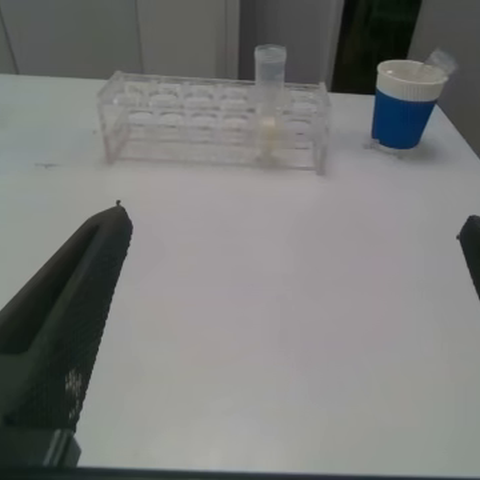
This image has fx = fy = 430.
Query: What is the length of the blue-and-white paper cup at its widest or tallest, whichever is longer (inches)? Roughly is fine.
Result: 4
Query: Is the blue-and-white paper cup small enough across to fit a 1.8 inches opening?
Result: No.
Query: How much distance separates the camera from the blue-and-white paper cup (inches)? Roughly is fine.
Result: 20
